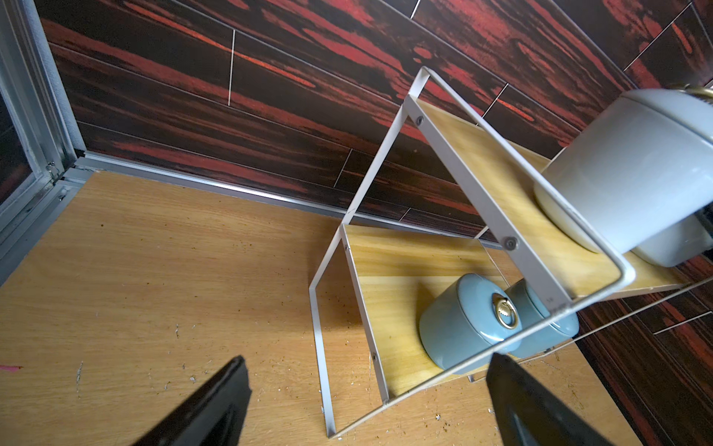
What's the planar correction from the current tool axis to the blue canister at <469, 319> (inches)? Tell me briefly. The gripper should go 3.6in right and 3.3in down.
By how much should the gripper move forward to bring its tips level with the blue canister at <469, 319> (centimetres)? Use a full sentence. Measured along the approach axis, the fingertips are short of the blue canister at <469, 319> by 10.2cm.
